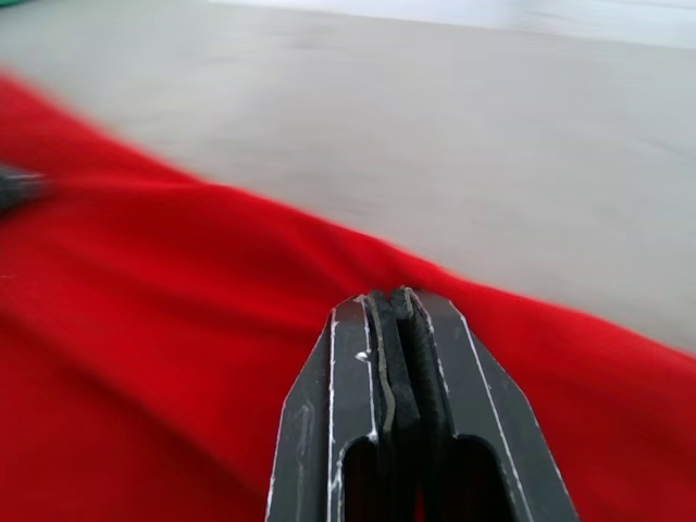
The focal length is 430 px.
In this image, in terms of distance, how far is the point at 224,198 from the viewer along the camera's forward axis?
119 millimetres

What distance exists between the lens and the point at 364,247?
0.108 metres

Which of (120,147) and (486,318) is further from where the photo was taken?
(120,147)

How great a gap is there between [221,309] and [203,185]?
0.041 metres

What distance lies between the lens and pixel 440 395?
62 mm

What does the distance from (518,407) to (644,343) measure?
4.3 cm

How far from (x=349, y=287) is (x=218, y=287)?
0.033m

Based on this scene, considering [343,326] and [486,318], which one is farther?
[486,318]

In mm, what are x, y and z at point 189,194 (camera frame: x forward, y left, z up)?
(121, 45, 18)

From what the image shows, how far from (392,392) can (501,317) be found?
0.040 metres

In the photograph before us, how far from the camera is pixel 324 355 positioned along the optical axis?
6.9cm

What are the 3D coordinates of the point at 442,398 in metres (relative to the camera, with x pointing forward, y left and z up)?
(0.061, -0.014, -0.020)

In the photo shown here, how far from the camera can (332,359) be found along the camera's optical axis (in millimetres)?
66

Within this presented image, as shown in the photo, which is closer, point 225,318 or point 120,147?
point 225,318

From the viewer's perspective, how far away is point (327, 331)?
73 mm

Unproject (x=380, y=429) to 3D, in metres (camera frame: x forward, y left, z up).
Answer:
(0.058, -0.004, -0.023)

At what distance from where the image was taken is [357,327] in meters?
0.073

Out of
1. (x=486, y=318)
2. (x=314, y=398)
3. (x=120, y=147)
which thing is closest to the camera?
(x=314, y=398)

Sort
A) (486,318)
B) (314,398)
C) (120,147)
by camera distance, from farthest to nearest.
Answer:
(120,147), (486,318), (314,398)

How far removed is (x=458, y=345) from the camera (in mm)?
68

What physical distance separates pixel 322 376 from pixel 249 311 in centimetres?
4.0

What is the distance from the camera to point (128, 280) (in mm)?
111
